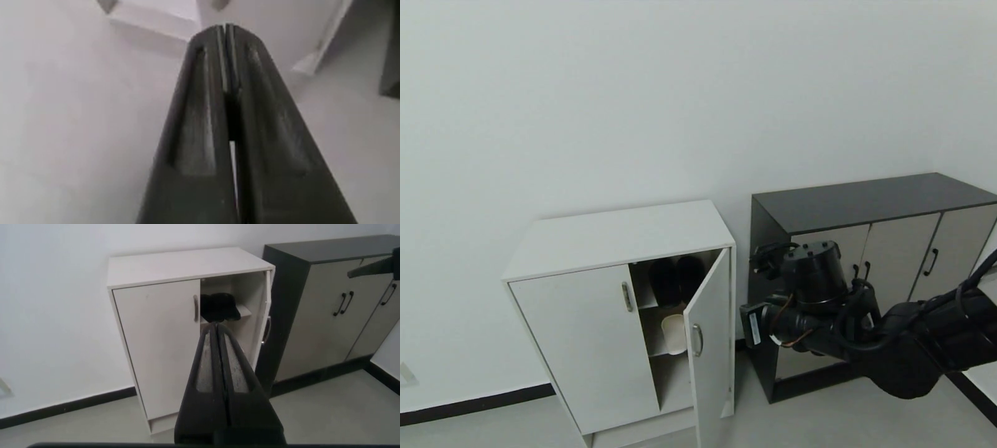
- At what distance from the camera does point (387, 201) appear?
(A) 2.41 meters
(B) 1.11 meters
- (B)
- Not the pixel distance, the real one: how far is point (329, 105) from point (377, 215)?
(A) 0.55 meters
(B) 0.29 meters
- (B)
- closest to cam between point (377, 215) and point (20, 98)?
(A) point (20, 98)
(B) point (377, 215)
- (B)
- Tell me if point (380, 45) is nearer to the camera than 2 meters.
(A) No
(B) Yes
- (B)
- For this image, determine the depth of point (122, 121).
(A) 2.60 meters
(B) 1.80 meters
(C) 3.77 meters
(D) 1.24 meters
- (D)
- How far is point (8, 77) from me, looking through this camera?
(A) 0.65 meters
(B) 1.32 meters
- (B)
- How far off is point (329, 105) from whoever took this picture?
(A) 0.59 meters
(B) 1.17 meters
(C) 0.83 meters
- (B)
